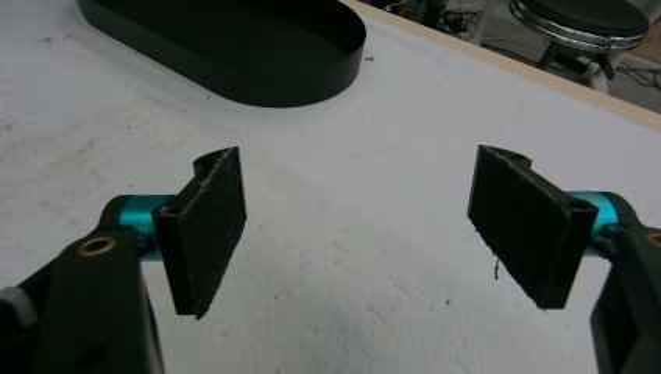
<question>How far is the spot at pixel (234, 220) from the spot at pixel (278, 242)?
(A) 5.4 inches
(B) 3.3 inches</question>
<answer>B</answer>
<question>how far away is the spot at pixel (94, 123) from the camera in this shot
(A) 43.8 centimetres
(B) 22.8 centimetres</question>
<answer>B</answer>
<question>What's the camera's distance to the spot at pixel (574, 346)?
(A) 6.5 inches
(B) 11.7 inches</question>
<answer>A</answer>
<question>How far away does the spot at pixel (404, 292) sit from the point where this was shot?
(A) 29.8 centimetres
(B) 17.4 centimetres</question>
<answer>B</answer>
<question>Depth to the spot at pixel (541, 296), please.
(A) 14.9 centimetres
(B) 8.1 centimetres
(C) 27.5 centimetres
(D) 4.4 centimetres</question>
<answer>B</answer>
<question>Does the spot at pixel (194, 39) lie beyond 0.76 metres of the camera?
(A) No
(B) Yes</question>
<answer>A</answer>
